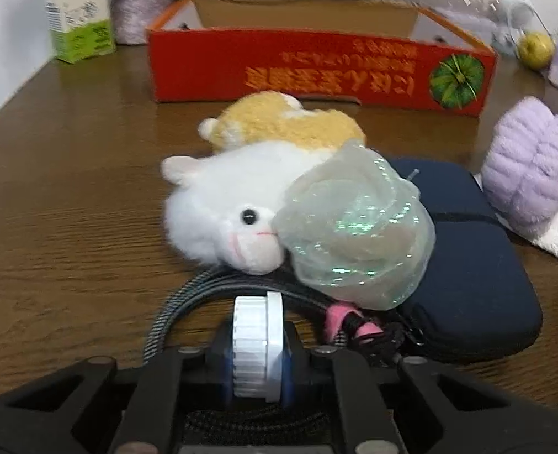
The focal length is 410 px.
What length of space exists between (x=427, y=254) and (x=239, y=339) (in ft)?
0.264

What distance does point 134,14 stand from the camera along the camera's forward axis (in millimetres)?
508

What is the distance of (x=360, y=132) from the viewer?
0.212 meters

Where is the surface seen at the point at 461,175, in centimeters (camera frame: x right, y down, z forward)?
(11.1, -3.1, 23.2)

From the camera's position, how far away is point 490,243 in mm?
185

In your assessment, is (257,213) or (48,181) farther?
(48,181)

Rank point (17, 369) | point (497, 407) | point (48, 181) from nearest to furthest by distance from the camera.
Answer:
1. point (497, 407)
2. point (17, 369)
3. point (48, 181)

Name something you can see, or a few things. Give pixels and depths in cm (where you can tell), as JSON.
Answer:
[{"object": "shimmering gauze bag", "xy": [357, 228], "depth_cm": 13.6}, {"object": "navy pouch", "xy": [470, 272], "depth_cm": 16.8}, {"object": "coiled braided cable", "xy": [172, 311]}, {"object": "white ribbed plug", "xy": [258, 333], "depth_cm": 12.1}]

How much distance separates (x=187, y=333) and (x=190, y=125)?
8.00 inches

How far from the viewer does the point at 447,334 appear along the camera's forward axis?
0.148 metres

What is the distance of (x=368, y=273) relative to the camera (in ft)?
0.485

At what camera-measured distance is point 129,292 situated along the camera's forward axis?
192 millimetres

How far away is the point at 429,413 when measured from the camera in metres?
0.071

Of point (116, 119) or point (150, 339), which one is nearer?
point (150, 339)

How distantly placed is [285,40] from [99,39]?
1.067ft

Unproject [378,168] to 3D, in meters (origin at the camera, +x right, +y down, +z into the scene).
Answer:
(0.035, -0.021, 0.142)

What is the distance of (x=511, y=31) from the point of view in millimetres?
626

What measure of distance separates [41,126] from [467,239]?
0.362 m
